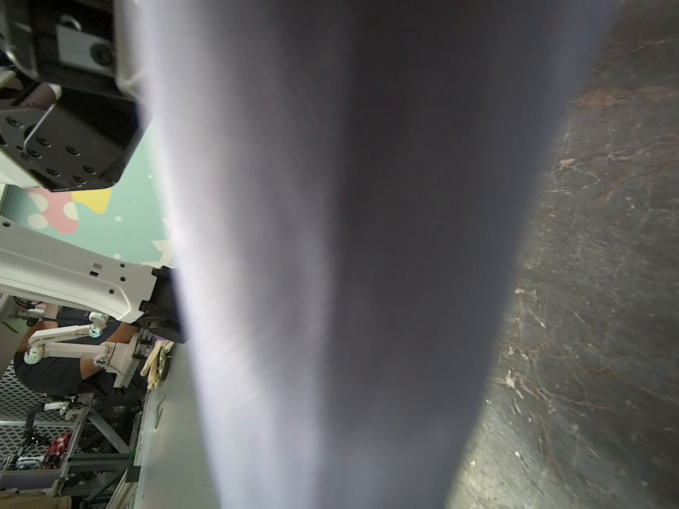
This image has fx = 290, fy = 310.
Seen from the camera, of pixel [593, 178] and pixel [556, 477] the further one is pixel [593, 178].
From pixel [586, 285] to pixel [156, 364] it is 1066 millimetres.
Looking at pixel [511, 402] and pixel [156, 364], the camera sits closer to pixel [511, 402].
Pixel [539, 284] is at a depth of 167 millimetres.
